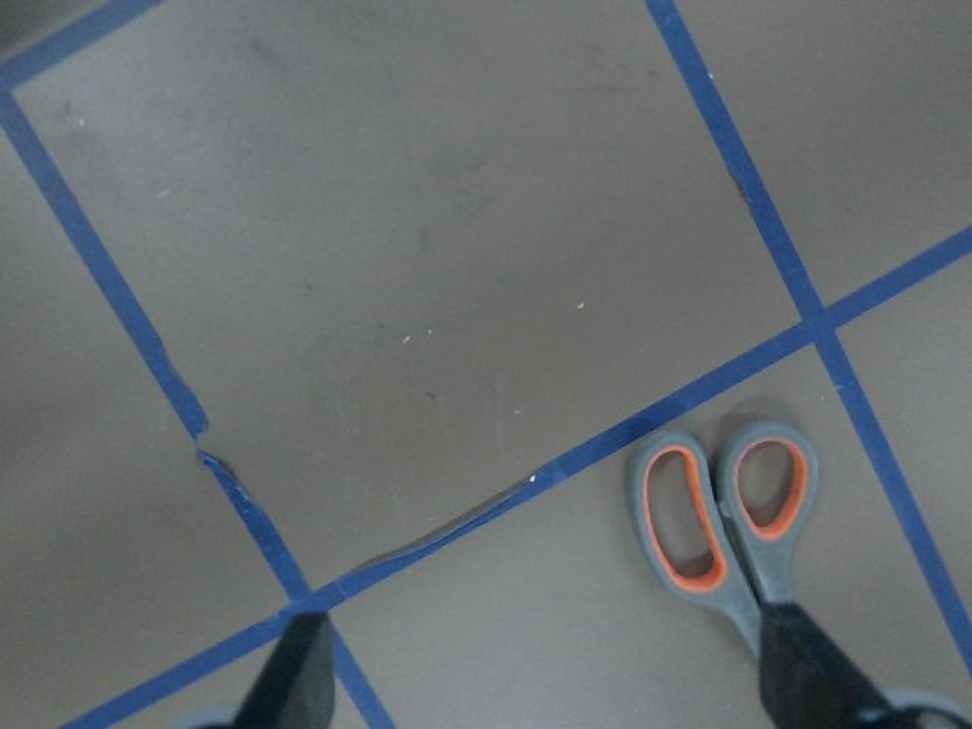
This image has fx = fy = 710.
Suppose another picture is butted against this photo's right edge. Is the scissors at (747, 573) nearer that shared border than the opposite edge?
yes
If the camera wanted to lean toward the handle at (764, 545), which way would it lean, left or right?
right
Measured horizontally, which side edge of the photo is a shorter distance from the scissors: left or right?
right
